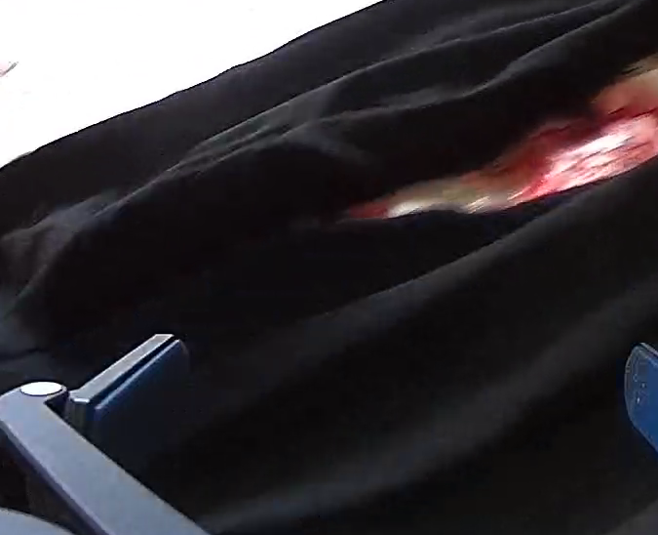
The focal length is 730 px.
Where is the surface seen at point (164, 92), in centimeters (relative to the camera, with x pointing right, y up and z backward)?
(-11.4, 11.7, -47.9)

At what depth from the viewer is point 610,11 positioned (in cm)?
31.8

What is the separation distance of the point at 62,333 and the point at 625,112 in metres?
0.242

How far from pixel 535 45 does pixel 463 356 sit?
200 millimetres

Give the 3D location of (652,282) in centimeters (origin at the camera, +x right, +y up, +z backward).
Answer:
(8.6, -0.6, -18.1)

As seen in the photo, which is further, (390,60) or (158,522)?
(390,60)

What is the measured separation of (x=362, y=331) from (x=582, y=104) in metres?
0.162

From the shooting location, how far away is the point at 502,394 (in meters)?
0.178

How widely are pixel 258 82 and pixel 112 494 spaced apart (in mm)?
346

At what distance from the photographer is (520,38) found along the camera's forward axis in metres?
0.330

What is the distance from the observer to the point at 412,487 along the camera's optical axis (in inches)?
6.93

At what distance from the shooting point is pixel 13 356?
0.867 ft

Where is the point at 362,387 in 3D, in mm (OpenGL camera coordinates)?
(9, -32, -194)

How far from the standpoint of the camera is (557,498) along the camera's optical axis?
164mm

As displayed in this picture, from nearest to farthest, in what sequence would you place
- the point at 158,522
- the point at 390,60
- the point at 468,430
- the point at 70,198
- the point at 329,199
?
the point at 158,522, the point at 468,430, the point at 329,199, the point at 390,60, the point at 70,198

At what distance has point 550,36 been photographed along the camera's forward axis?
0.325 meters

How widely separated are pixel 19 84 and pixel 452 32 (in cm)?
42.3

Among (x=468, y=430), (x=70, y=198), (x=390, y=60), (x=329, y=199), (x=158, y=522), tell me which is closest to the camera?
(x=158, y=522)

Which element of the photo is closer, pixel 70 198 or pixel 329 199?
pixel 329 199

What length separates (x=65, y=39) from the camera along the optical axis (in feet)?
2.213

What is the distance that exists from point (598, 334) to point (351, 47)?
0.265 m

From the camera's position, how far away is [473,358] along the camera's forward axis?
0.186 meters

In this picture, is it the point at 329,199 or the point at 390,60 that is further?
the point at 390,60
